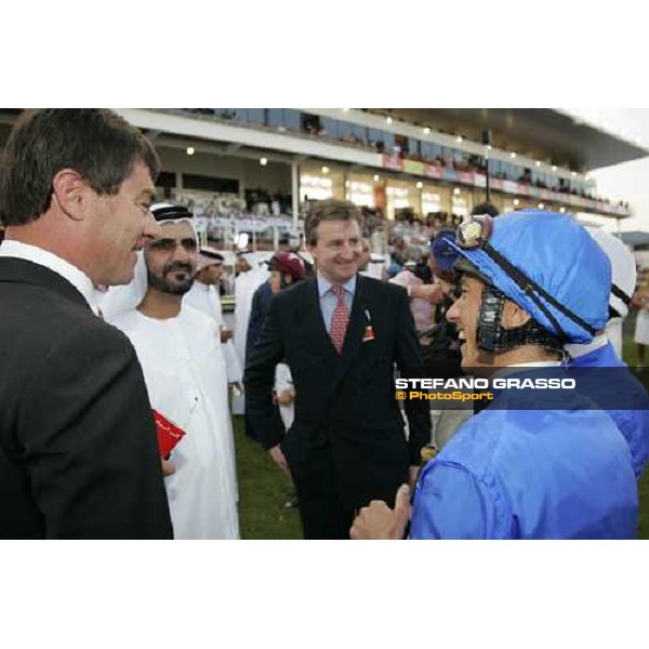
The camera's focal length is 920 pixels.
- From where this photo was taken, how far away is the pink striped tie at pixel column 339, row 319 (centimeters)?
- around 266.4 cm
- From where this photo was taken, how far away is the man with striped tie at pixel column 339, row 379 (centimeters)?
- around 260.7 cm
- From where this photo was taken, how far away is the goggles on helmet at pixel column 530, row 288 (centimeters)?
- around 178.6 cm
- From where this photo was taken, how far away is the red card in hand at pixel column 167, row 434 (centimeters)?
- around 223.4 cm
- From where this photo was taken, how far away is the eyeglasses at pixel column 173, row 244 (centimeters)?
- around 273.3 cm
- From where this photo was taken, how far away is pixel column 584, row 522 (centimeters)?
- around 177.1 cm
